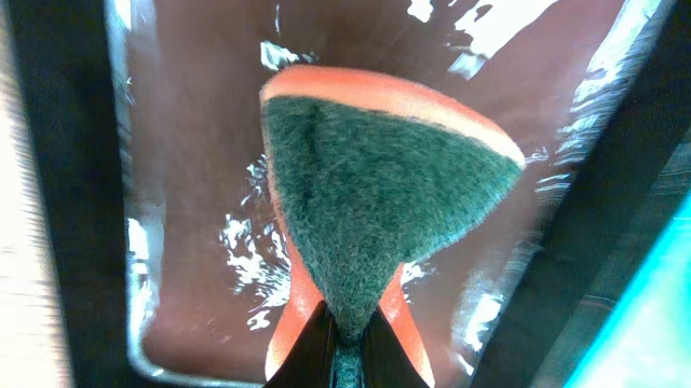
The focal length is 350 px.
How far back from the lens is pixel 148,371, in centimeters? Tell me briefly. Answer: Pixel 148,371 sits about 18.7 centimetres away.
distance camera pixel 221,219
Use centimeters. Tell me briefly. Answer: That's 15.2 centimetres.
Quick one: how much further out is pixel 157,249 than pixel 655,71, in centimeters? Tell me briefly. Answer: Pixel 157,249 is farther by 4.8 centimetres.
What is the depth value of pixel 103,312, in centimeters? Tell me briefly. Answer: Roughly 15.0 centimetres.
